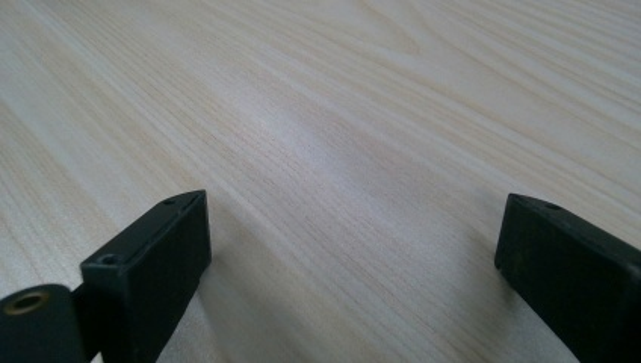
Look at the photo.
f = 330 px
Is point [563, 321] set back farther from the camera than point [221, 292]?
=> No.
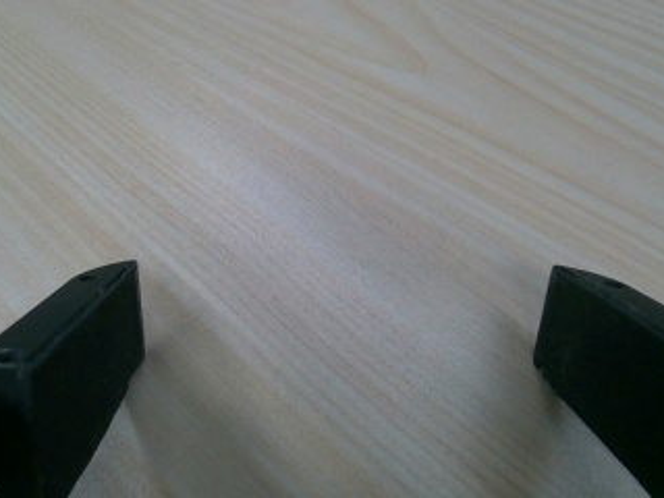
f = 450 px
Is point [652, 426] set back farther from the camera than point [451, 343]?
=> No.
